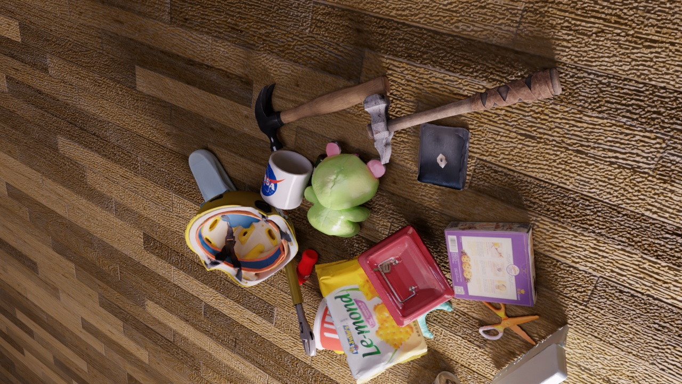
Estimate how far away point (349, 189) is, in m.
0.92
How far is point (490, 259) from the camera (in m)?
0.86
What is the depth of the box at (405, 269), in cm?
92.0
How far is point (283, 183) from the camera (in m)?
1.00
